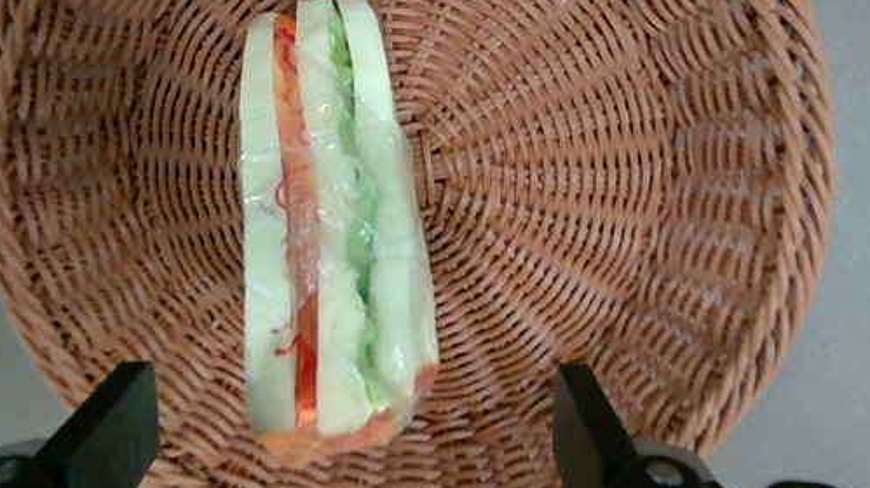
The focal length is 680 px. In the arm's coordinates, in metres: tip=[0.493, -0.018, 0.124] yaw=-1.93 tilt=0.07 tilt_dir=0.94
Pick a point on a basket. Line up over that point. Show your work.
Basket: at (633, 79)
Spot straight below the gripper: (364, 359)
Error right in the picture ≈ 0.091 m
Error up in the picture ≈ 0.066 m
Picture right, in the arm's axes = (cos(yaw), sin(yaw)) = (cos(-1.93), sin(-1.93)) = (-0.352, -0.936)
Picture up, in the arm's axes = (-sin(yaw), cos(yaw)) = (0.936, -0.352)
Move = error right * picture right + error up * picture up = 0.091 * (-0.352, -0.936) + 0.066 * (0.936, -0.352) = (0.030, -0.108) m
Target = tip + move = (0.493, -0.018) + (0.030, -0.108) = (0.523, -0.126) m
Length of the move = sqrt(0.030^2 + (-0.108)^2) = 0.112 m
Lined up to begin with (within 0.02 m)? 0.112 >= 0.02, so no
